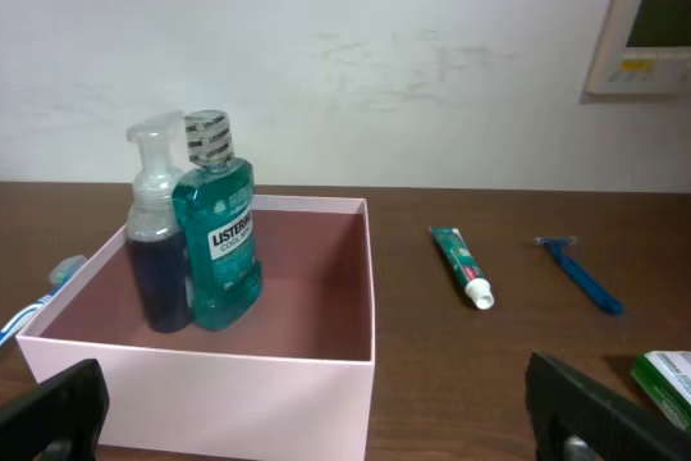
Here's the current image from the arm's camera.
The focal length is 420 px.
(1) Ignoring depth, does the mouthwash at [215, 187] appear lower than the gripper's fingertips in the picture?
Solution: no
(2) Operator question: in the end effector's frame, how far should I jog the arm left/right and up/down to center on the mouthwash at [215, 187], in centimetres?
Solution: left: 6.6 centimetres and down: 2.6 centimetres
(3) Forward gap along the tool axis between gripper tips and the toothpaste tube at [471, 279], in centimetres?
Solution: 26.0 centimetres
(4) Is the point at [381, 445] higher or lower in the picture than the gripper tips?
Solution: lower
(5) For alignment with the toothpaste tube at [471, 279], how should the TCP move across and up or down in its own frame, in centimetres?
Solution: right: 15.3 centimetres and down: 13.2 centimetres
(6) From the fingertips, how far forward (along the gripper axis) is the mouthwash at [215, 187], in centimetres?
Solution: 21.2 centimetres
